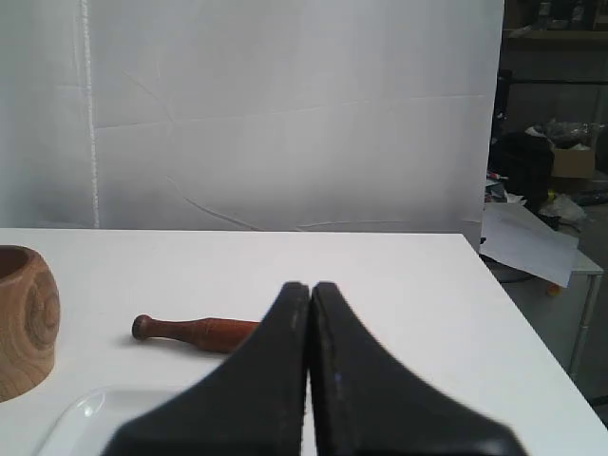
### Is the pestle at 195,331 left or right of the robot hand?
left

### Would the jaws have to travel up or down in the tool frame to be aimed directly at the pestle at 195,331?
down

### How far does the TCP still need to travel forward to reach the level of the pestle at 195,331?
28.6 cm

